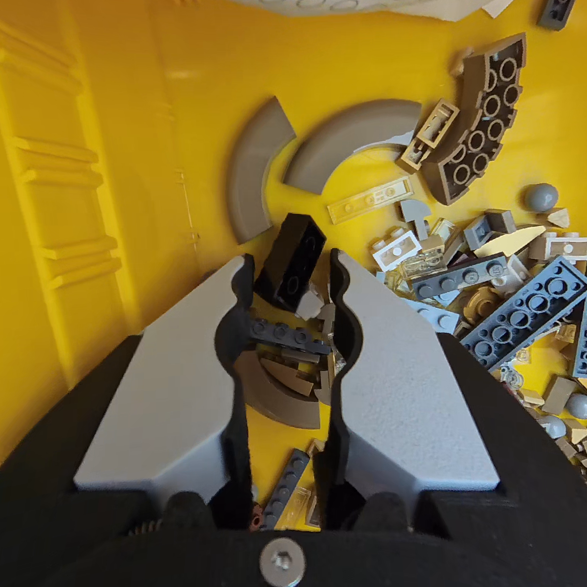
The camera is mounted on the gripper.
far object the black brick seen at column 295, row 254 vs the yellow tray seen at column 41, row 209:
The black brick.
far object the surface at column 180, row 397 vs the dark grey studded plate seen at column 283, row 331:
The dark grey studded plate seen at column 283, row 331.
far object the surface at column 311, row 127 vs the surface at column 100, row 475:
The surface at column 311, row 127.
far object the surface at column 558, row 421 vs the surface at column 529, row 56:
The surface at column 558, row 421.
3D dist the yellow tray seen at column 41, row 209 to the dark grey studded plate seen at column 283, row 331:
89 mm.
